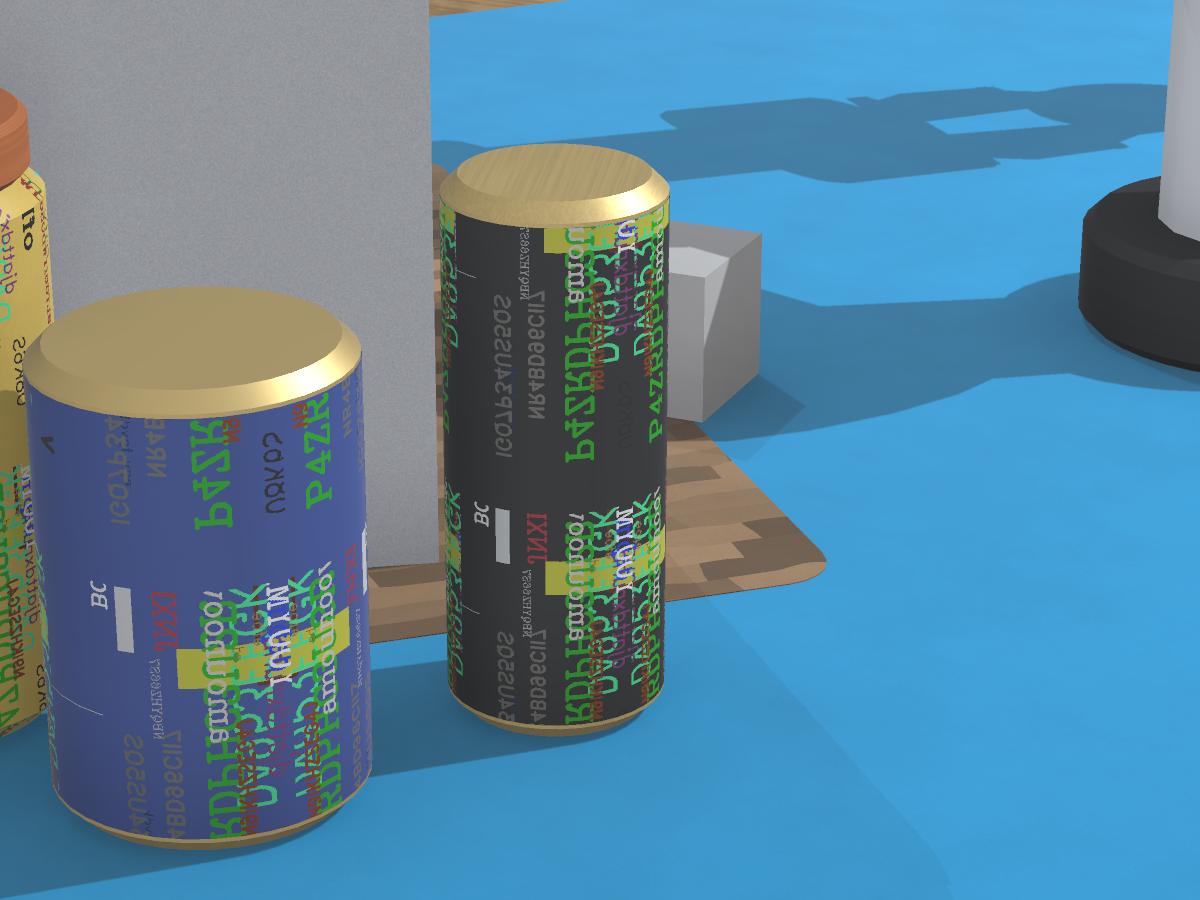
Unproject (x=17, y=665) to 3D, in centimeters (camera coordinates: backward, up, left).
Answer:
(-74.0, -5.1, 13.7)

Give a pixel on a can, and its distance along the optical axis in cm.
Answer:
[555, 435], 71.8 cm

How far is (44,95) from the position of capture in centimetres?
77.8

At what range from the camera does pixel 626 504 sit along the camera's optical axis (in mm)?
731

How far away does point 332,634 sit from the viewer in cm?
69.4

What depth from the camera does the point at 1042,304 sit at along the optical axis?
40.90 inches

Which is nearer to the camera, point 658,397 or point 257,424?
point 257,424

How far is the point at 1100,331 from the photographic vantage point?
3.293 feet

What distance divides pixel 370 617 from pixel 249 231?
0.104m

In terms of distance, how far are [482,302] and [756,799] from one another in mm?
130

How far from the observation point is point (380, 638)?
0.801 m

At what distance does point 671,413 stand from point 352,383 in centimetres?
27.0

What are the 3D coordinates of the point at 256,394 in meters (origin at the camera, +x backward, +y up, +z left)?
(-0.662, 0.012, 0.072)

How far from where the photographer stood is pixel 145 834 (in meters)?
0.697

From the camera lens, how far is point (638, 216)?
70.7 centimetres

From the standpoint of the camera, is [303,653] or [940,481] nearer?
[303,653]

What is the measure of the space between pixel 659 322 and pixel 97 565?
0.142m
